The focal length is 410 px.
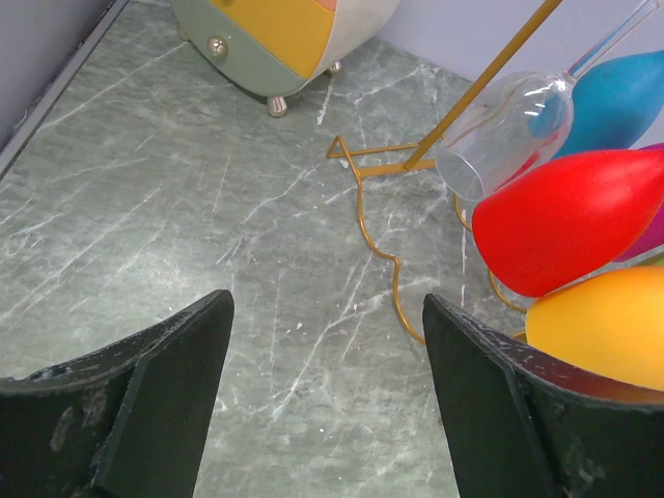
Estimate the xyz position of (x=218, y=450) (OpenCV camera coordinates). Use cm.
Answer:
(-9.7, 17.1, 34.6)

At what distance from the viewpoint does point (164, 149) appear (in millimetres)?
445

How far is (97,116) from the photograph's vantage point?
17.13 inches

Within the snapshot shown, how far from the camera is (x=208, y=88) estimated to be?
49.8cm

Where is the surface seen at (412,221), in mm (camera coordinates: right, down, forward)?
(103, -38, 518)

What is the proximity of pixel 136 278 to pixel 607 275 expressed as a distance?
0.377 meters

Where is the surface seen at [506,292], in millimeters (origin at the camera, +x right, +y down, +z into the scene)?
(226, 52, 521)

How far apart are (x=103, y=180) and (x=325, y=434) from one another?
33.4 cm

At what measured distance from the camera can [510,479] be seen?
0.081 m

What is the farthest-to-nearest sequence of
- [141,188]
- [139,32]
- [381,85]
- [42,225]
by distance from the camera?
[381,85] → [139,32] → [141,188] → [42,225]

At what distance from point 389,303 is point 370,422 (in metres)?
0.128

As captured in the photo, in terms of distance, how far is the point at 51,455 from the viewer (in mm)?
58

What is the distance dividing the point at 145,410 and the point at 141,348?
0.015 metres

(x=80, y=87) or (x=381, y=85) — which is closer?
(x=80, y=87)

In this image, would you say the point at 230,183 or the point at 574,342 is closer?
the point at 574,342

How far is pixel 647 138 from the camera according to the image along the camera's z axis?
2.378ft

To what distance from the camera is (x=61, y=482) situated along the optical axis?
0.061m

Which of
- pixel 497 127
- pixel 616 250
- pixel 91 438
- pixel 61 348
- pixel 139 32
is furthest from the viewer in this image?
pixel 139 32

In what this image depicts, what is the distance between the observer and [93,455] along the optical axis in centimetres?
6.8

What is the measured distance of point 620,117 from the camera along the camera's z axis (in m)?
0.316

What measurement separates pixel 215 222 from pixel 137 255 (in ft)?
0.274

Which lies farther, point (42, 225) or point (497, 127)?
point (42, 225)
